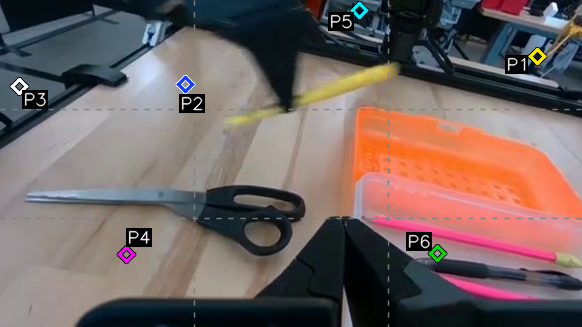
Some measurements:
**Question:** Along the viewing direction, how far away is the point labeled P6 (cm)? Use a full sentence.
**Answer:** The depth of the point labeled P6 is 25.6cm.

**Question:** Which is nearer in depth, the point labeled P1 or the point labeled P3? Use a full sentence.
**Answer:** Depth-wise, of the point labeled P1 and the point labeled P3, the nearer is the point labeled P3.

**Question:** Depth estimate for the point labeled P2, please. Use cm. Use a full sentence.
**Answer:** The depth of the point labeled P2 is 40.7cm.

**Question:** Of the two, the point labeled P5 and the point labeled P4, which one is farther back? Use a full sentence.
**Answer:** Between the point labeled P5 and the point labeled P4, the greater distance from the camera belongs to the point labeled P5.

